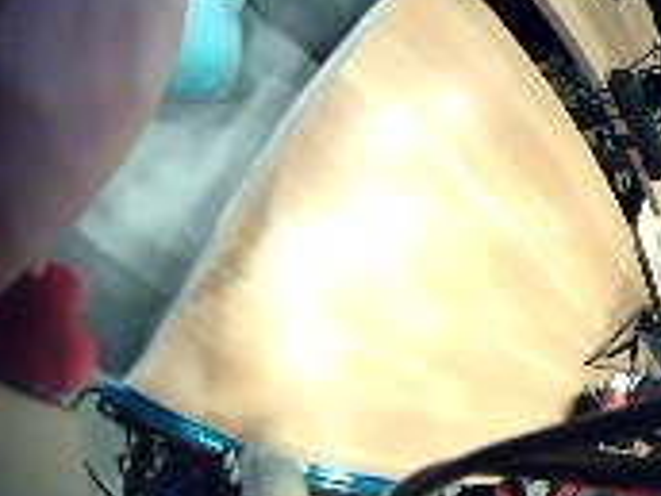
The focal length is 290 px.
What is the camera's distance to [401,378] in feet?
1.33

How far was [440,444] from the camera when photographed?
459 mm

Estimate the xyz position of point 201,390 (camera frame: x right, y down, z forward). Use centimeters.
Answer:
(-16.7, 18.3, 34.5)

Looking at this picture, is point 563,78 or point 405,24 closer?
point 405,24

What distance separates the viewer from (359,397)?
1.301ft

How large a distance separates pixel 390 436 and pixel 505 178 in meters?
0.45

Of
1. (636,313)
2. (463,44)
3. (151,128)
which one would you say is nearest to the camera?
(151,128)

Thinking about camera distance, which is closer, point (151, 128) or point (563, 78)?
point (151, 128)

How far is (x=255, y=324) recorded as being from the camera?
0.34 m

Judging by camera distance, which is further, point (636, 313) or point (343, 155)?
point (636, 313)

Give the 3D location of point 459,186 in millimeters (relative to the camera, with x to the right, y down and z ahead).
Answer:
(178, -81, 363)

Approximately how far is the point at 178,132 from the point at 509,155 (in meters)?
0.45

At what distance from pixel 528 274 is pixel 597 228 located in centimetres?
25.0

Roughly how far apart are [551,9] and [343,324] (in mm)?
601

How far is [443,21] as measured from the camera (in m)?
0.30

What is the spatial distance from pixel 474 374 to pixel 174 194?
50.8 cm

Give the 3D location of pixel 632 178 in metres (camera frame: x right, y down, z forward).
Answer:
(1.332, -0.238, 0.797)

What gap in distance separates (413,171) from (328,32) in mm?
197

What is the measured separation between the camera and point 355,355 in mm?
381

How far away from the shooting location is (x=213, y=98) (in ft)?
0.83

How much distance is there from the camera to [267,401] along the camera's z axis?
14.46 inches

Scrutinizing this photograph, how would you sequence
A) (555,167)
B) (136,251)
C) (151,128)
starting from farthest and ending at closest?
(555,167) > (136,251) > (151,128)

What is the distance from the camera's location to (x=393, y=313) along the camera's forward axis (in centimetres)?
38.0
